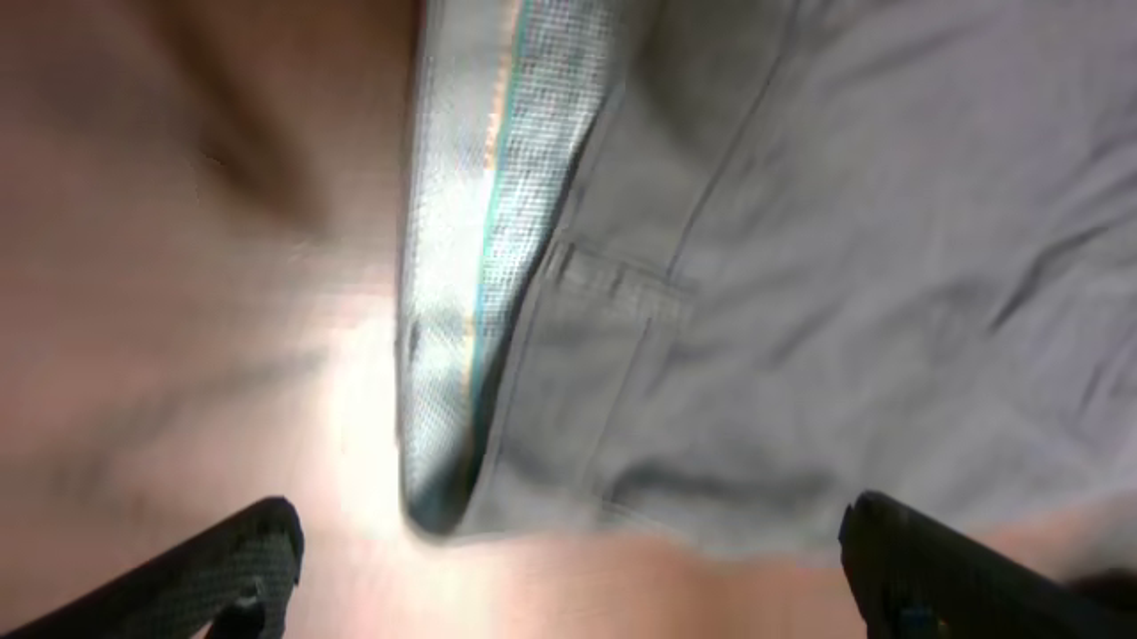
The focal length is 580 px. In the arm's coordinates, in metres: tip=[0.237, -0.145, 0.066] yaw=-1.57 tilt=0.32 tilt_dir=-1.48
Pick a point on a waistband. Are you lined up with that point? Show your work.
Waistband: pixel (471, 267)
Going straight down, the gripper lands at: (481, 331)
Offset right in the image ≈ -0.001 m
Offset up in the image ≈ 0.020 m
Image right, in the arm's axes = (cos(yaw), sin(yaw)) = (cos(-1.57), sin(-1.57)) = (0.001, -1.000)
Image up, in the arm's axes = (-sin(yaw), cos(yaw)) = (1.000, 0.001)
Move = offset right · image right + offset up · image up = -0.001 · (0.001, -1.000) + 0.020 · (1.000, 0.001) = (0.020, 0.001) m
Target = tip + move = (0.237, -0.145) + (0.020, 0.001) = (0.257, -0.144) m
Length of the move = √(0.020² + 0.001²) = 0.02002 m
Lined up (within 0.02 m)? 0.02002 ≥ 0.02, so no
